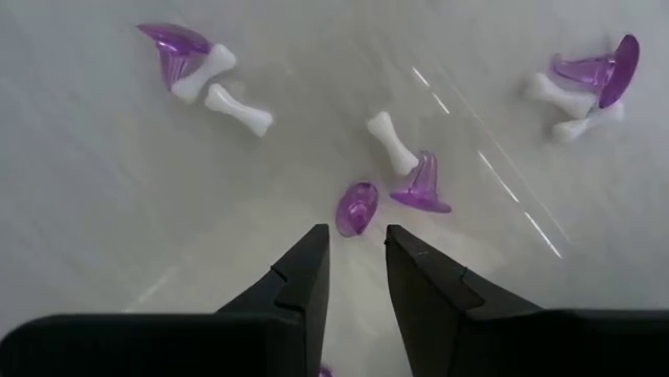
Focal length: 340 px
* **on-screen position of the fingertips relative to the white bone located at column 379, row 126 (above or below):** below
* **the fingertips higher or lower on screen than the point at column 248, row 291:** higher
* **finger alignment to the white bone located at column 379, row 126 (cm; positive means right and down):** [0.7, -3.2]
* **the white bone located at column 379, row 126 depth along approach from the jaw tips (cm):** 3.2
